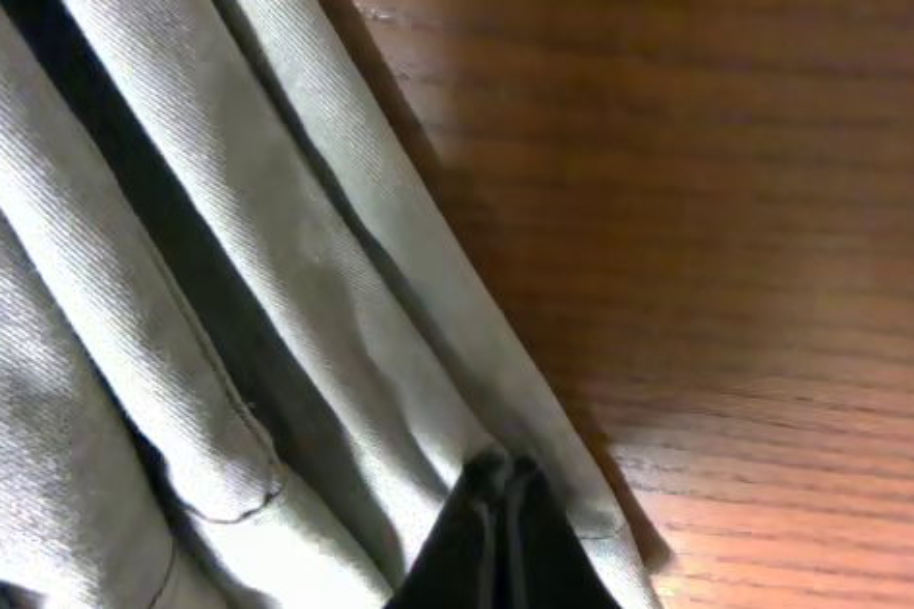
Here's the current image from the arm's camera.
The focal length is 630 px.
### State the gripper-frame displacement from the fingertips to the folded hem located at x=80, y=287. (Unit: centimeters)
Left 4.7 centimeters / up 4.2 centimeters / back 0.9 centimeters

